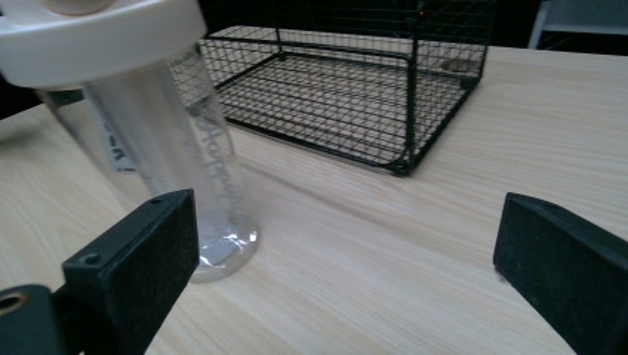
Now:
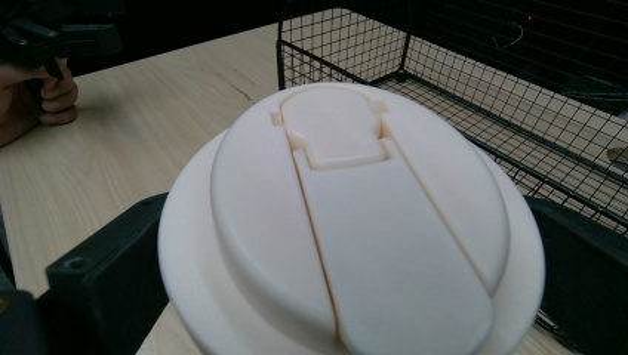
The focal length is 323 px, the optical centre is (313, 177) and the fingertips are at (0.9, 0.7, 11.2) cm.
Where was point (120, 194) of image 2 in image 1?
[41, 185]
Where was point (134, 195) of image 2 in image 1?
[54, 184]
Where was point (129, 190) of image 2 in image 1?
[49, 181]
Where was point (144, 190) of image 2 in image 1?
[63, 178]
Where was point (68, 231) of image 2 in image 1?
out of view
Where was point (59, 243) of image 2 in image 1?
out of view
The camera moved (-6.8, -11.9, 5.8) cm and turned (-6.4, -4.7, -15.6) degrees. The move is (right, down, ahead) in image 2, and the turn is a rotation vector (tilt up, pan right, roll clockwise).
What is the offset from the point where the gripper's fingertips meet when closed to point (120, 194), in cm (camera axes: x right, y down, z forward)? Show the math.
Match in image 1: (41, 185)
Lens distortion: small
With the camera's turn undone = (41, 185) rotated by (6.4, 4.7, 15.6) degrees = (92, 83)
Shift in y = 83 − 194 = -111 px
Pixels from centre = 83 − 177 = -94 px
Depth = (focal length × move down − pixels from centre × move ahead) ÷ shift = (323 × (-11.9) − (-94) × 5.8) ÷ (-111) = (-3843.7 − (-545.2)) ÷ (-111) = -3298.5 ÷ (-111) = 29.7 cm
Right of the camera ≈ -17.9 cm
Down from the camera ≈ 1.6 cm
Offset = (right, down, depth) − fingertips = (-17.9, 1.6, 29.7) − (0.9, 0.7, 11.2) = (-18.8, 0.9, 18.5) cm
Would closing now pinch that exact spot? no
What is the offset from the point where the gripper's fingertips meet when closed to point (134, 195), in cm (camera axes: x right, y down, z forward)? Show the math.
Match in image 1: (54, 184)
Lens distortion: small
With the camera's turn undone = (54, 184) rotated by (6.4, 4.7, 15.6) degrees = (103, 85)
Shift in y = 85 − 195 = -110 px
Pixels from centre = 85 − 177 = -92 px
Depth = (focal length × move down − pixels from centre × move ahead) ÷ shift = (323 × (-11.9) − (-92) × 5.8) ÷ (-110) = (-3843.7 − (-533.6)) ÷ (-110) = -3310.1 ÷ (-110) = 30.1 cm
Right of the camera ≈ -16.9 cm
Down from the camera ≈ 1.8 cm
Offset = (right, down, depth) − fingertips = (-16.9, 1.8, 30.1) − (0.9, 0.7, 11.2) = (-17.8, 1.1, 18.9) cm
Would closing now pinch that exact spot? no
